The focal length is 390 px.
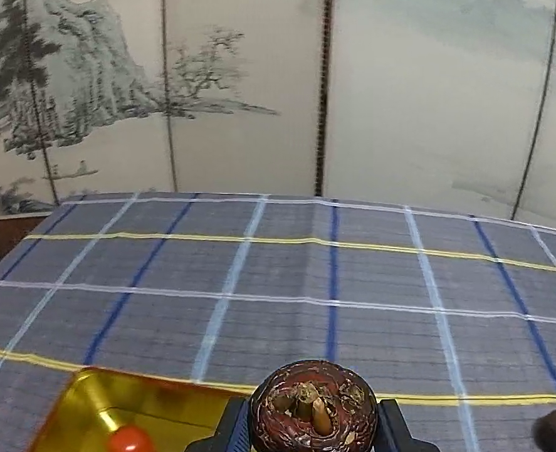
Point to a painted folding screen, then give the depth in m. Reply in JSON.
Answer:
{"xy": [372, 71], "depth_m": 0.768}

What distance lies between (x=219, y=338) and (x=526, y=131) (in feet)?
2.730

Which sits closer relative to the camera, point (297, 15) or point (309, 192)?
point (297, 15)

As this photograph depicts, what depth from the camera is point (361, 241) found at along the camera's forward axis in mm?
464

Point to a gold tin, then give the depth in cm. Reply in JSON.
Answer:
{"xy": [77, 417], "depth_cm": 21.3}

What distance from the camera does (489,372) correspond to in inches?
10.81

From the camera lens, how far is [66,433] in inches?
7.83

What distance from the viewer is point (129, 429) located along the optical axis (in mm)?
206

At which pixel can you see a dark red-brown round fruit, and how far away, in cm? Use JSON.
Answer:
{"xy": [312, 422], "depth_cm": 9.2}

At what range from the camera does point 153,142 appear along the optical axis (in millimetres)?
1132

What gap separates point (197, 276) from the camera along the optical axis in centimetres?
40.0

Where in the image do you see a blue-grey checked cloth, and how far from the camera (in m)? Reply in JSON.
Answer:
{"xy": [372, 308], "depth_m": 0.352}

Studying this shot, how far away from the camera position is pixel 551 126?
2.380ft

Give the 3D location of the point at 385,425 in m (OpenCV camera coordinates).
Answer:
(0.028, 0.051, 0.088)

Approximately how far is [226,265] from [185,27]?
0.806m

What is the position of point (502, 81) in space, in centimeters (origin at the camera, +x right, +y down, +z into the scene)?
(48.0, -35.1, 71.6)

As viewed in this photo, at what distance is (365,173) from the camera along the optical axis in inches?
34.73

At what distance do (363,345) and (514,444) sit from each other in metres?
0.151

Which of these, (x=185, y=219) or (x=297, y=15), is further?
(x=297, y=15)

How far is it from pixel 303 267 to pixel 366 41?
571 mm

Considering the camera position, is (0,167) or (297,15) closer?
(297,15)
